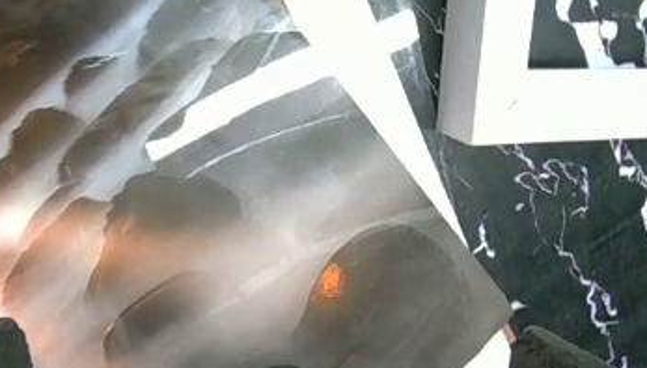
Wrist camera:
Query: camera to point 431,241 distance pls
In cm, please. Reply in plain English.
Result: Its depth is about 30.5 centimetres.
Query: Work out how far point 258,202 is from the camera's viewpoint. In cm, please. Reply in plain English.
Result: It's 27.5 centimetres away.
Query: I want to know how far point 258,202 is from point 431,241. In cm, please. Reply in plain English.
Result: 7.1 centimetres
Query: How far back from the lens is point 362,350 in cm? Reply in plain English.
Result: Estimated at 30.7 centimetres.
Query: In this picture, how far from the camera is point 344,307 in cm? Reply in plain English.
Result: 29.8 centimetres, roughly.
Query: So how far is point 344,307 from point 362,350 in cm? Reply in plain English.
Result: I get 2.1 centimetres.
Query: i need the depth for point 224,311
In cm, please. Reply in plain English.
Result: 28.1 centimetres, roughly.
